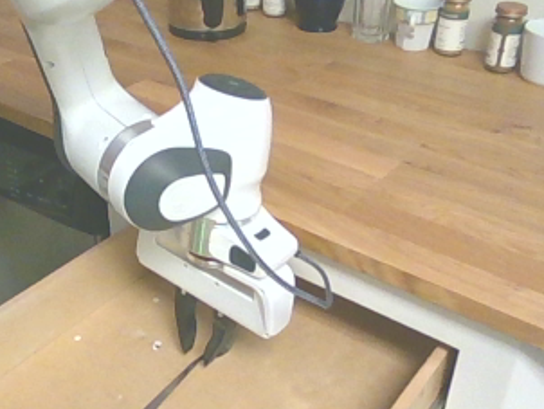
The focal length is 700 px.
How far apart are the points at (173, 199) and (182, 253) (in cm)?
17.2
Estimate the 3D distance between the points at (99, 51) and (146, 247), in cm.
25.5
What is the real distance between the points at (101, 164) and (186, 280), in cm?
20.4
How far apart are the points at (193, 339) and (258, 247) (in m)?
0.191
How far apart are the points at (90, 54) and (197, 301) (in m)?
0.313
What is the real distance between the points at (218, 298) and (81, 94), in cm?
26.3
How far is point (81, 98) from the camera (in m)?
0.665
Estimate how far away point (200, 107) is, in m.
0.640
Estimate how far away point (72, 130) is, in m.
0.673
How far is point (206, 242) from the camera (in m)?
0.711
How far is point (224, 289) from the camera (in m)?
0.750
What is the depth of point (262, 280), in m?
0.700
